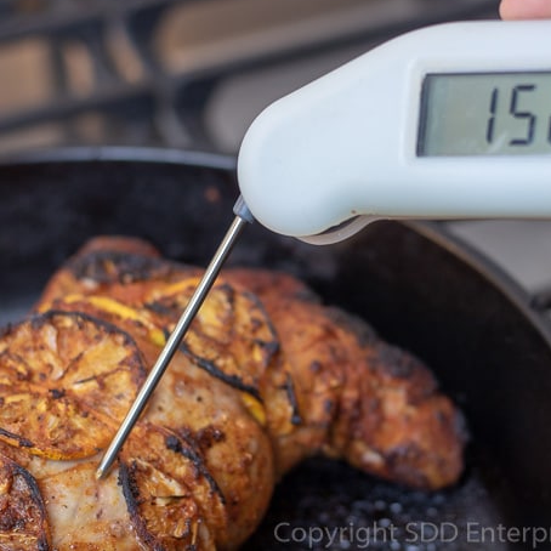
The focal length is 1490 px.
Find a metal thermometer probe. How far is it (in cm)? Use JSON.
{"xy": [176, 336], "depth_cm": 37.5}
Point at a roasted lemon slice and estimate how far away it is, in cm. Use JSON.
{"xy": [222, 333], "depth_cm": 41.6}
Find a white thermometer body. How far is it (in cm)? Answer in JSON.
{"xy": [486, 123], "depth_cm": 33.6}
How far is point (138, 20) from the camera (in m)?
0.564
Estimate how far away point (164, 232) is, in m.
0.502
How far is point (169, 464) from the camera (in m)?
0.383
